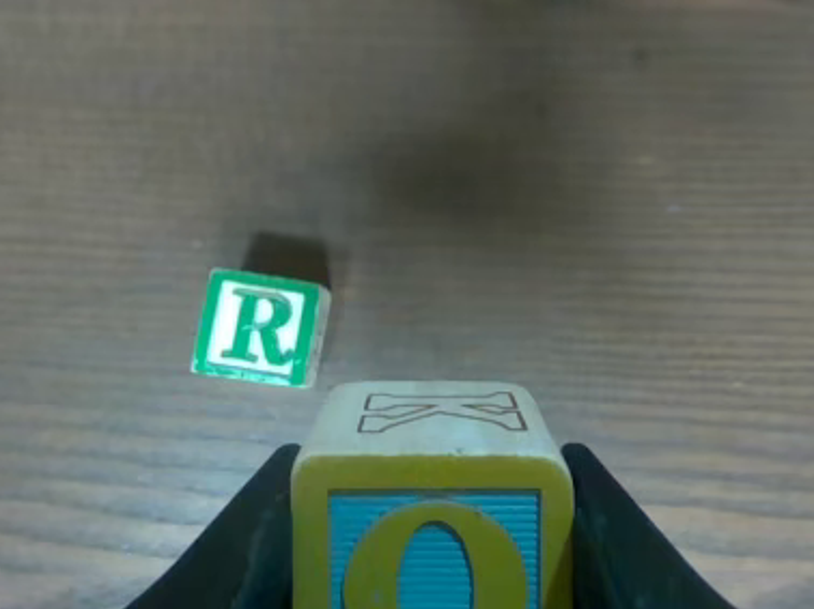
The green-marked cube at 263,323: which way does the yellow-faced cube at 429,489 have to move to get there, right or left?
left
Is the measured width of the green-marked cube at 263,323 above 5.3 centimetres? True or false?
false
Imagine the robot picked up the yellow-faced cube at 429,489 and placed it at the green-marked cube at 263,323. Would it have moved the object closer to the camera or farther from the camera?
farther
